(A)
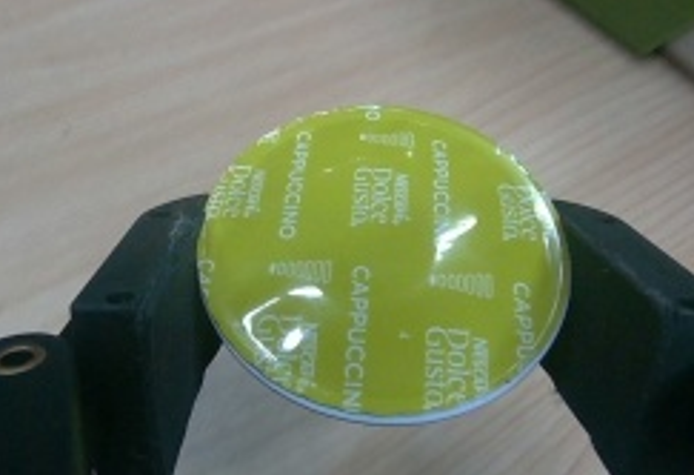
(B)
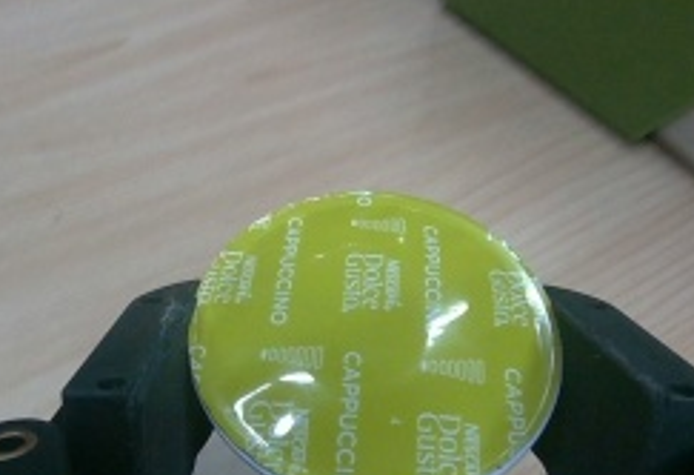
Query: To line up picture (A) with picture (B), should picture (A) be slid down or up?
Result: down
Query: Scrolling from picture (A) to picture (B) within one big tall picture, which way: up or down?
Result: up
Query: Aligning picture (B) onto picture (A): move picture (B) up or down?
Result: up
